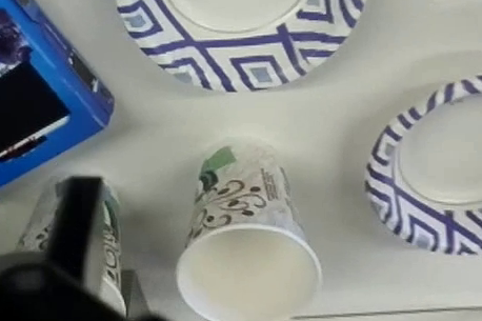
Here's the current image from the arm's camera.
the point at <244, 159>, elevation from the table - 2.9 centimeters
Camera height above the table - 45.5 centimeters
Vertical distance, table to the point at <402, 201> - 2.0 centimeters
